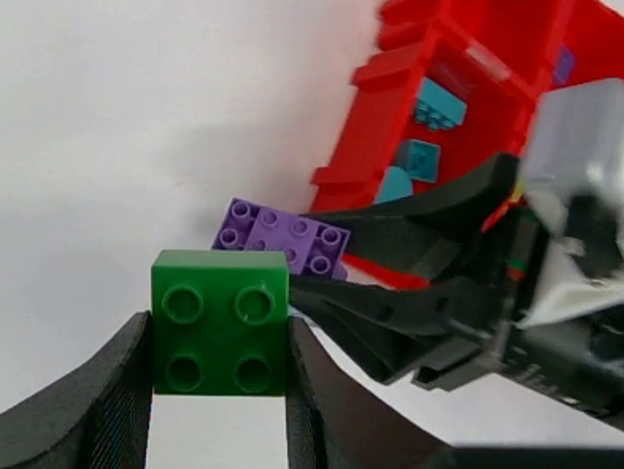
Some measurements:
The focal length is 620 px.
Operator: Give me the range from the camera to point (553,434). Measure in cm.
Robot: approx. 68.6cm
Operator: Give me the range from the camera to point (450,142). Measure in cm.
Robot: approx. 54.7cm
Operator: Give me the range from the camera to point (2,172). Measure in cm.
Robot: approx. 36.2cm
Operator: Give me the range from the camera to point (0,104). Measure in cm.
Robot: approx. 36.0cm
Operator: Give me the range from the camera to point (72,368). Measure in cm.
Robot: approx. 39.2cm
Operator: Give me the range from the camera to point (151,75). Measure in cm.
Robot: approx. 41.4cm
